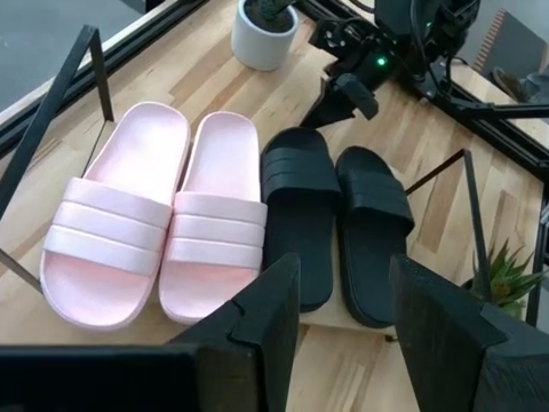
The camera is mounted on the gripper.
> To pick up the pink slide at (105, 236), how wide is it across? Round it. Don't use digits.
four inches
> Which one's further back, the pink slide at (105, 236) or the black slide at (301, 192)?
the black slide
